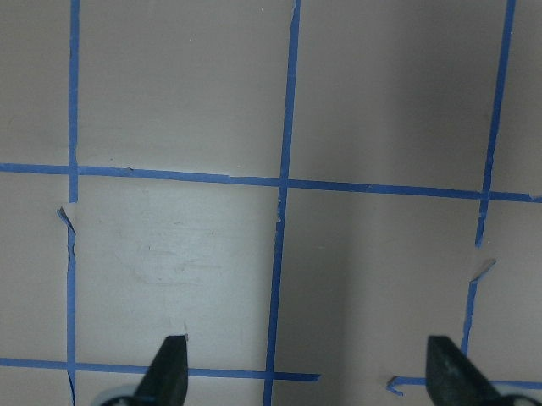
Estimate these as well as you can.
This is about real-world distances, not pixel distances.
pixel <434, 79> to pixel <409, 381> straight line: 37.1 centimetres
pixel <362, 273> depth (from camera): 47.4 centimetres
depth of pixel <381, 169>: 45.9 centimetres
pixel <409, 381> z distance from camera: 49.3 centimetres
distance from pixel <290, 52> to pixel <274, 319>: 31.4 centimetres
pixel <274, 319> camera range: 47.7 centimetres
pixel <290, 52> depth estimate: 43.9 centimetres
